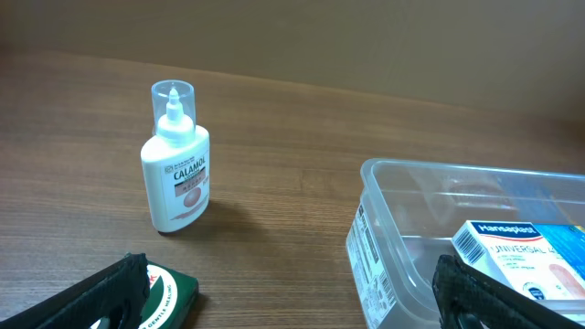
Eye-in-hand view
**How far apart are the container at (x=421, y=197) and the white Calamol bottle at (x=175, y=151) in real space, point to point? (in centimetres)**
approximately 22.9 cm

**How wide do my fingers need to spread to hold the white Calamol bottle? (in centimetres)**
approximately 5.7 cm

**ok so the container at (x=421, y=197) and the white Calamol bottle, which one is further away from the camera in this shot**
the container

